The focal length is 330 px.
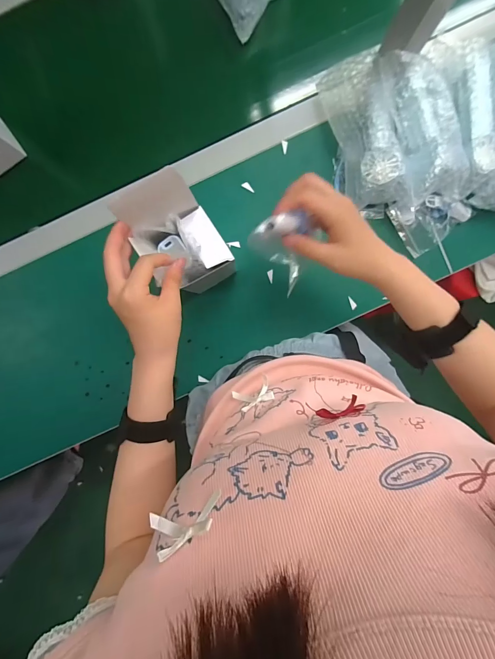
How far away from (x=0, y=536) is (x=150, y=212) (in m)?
0.89

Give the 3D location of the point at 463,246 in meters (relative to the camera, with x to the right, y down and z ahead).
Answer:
(0.381, -0.147, 0.580)

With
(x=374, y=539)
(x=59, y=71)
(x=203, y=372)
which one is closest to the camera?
(x=374, y=539)

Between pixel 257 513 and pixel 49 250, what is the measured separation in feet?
1.82

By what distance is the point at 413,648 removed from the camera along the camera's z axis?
0.379ft

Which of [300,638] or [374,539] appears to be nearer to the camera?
[300,638]

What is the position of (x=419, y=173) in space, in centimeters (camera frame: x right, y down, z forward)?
(23.6, -21.4, 44.9)

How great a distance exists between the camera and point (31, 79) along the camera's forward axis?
752 mm

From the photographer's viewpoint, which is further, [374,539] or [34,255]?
[34,255]

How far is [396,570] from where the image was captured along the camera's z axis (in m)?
0.14

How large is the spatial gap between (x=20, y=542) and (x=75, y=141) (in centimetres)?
105.5

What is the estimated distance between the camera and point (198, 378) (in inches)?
21.08

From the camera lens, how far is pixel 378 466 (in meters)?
0.18

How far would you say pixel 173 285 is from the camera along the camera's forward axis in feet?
1.07

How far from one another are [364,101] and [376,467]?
463 millimetres

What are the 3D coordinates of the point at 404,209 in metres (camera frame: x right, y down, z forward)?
(0.236, -0.180, 0.494)

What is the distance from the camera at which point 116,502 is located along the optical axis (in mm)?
326

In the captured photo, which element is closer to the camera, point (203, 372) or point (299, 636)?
point (299, 636)

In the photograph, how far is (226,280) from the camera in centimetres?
53.1

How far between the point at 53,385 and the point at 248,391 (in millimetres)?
617

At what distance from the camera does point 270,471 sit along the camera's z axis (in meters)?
0.20

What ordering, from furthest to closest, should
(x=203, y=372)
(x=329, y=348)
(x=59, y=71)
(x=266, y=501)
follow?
(x=59, y=71)
(x=203, y=372)
(x=329, y=348)
(x=266, y=501)

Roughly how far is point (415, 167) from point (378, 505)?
456 millimetres
